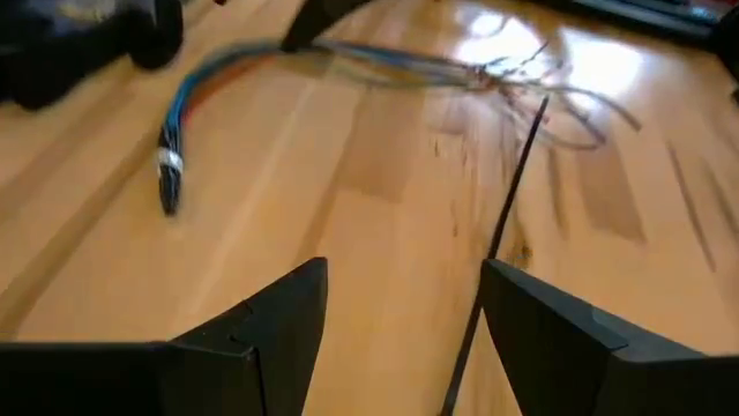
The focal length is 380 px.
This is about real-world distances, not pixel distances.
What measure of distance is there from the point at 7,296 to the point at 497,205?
0.921 ft

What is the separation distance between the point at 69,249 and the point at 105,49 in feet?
0.552

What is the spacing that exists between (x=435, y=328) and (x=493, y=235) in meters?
0.076

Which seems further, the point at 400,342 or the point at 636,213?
the point at 636,213

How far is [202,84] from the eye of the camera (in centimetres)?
29.5

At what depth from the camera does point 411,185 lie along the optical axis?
0.259 meters

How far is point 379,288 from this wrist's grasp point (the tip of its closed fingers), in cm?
10.9

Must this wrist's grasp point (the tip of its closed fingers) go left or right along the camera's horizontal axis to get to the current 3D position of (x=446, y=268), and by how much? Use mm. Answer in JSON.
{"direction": "right", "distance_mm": 34}

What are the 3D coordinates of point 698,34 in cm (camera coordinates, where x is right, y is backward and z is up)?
(41.4, -47.2, 22.7)

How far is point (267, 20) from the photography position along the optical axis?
0.361 m

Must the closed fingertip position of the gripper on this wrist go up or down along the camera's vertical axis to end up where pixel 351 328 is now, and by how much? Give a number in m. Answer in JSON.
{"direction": "down", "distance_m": 0.044}

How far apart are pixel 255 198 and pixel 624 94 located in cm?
38.0

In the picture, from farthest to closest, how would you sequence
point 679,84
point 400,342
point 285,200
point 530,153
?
point 679,84 → point 530,153 → point 285,200 → point 400,342

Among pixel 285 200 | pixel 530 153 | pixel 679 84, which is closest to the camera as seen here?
pixel 285 200

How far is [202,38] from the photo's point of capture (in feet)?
1.078

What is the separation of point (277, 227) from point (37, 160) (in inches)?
6.17

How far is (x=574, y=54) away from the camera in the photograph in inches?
16.53

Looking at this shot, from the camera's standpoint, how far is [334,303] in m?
0.207

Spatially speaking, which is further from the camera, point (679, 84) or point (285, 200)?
point (679, 84)

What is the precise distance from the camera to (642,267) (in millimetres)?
242

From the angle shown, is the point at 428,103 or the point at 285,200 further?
the point at 428,103

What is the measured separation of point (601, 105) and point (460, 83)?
5.58 inches

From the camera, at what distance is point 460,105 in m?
0.325

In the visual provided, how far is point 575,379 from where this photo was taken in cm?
6.4

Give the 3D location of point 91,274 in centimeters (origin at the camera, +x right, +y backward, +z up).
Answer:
(-14.9, -19.7, -3.3)

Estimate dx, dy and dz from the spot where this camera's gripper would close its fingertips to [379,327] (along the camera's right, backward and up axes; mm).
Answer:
(-7, -93, -44)

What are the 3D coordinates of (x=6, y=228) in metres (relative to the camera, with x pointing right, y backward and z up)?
(-0.200, -0.202, -0.009)
